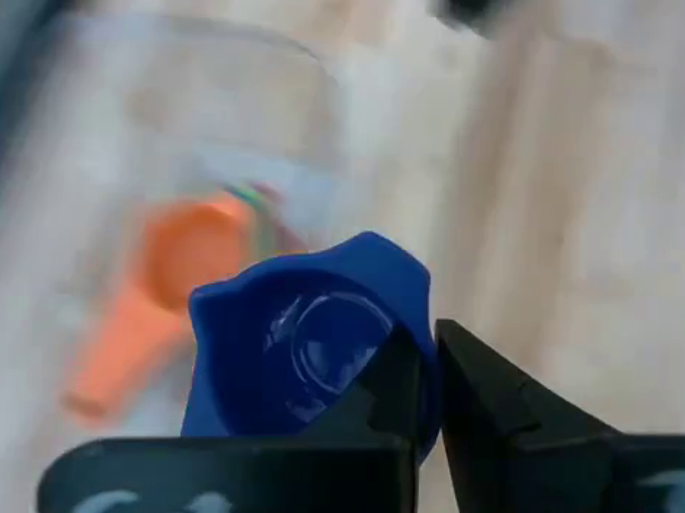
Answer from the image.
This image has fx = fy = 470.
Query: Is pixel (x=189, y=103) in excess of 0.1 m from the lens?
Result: Yes.
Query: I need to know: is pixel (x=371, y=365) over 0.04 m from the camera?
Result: Yes.
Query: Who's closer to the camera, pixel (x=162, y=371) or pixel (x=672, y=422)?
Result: For pixel (x=162, y=371) versus pixel (x=672, y=422), closer to the camera is pixel (x=672, y=422).
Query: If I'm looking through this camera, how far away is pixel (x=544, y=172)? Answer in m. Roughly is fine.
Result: The depth of pixel (x=544, y=172) is 0.28 m.
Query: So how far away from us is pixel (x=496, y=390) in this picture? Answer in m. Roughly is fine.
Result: The camera sees pixel (x=496, y=390) at a depth of 0.07 m.
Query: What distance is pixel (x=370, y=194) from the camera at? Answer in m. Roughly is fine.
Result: The z-distance from the camera to pixel (x=370, y=194) is 0.30 m.
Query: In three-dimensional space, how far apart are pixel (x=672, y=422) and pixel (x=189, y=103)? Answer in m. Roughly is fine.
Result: Pixel (x=672, y=422) and pixel (x=189, y=103) are 0.36 m apart.
